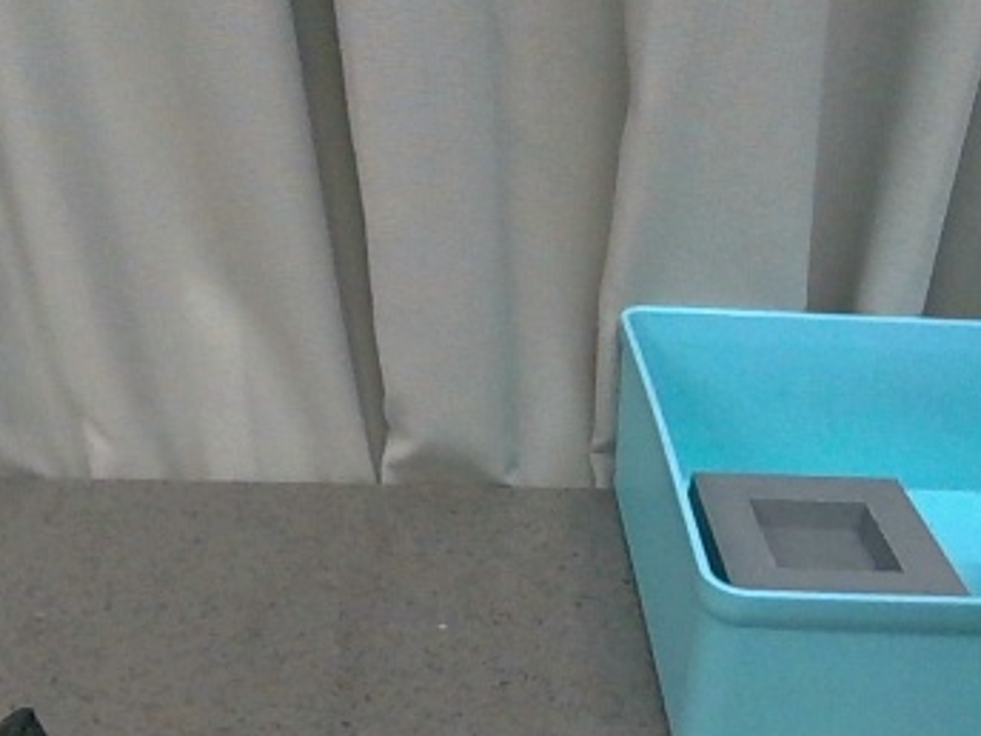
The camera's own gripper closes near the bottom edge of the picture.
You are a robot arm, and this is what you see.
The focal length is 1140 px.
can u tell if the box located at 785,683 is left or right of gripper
right

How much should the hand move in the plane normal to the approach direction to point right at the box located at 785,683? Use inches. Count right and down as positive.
5.0, 7.5

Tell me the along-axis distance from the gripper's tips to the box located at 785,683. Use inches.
9.9

